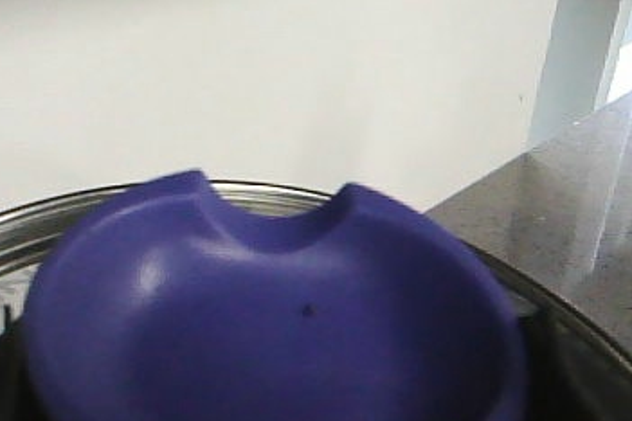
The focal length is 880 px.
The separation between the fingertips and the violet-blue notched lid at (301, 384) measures 0.7cm.
